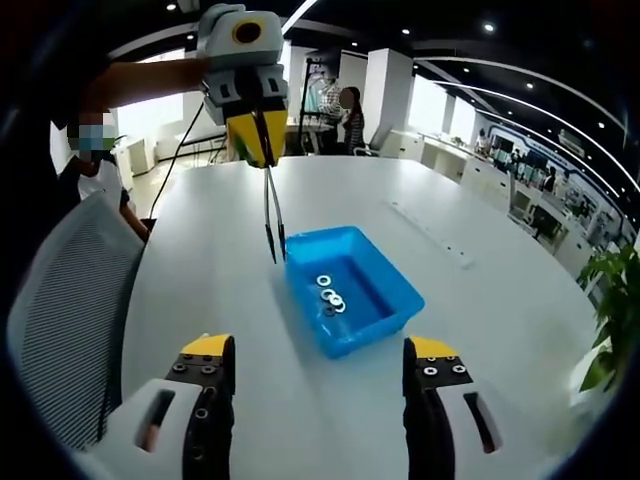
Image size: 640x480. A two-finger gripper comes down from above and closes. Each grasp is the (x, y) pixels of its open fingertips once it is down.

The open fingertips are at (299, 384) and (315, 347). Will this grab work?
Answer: No

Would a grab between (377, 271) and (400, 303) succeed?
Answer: No

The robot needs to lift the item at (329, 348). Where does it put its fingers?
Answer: [[283, 301], [322, 291]]

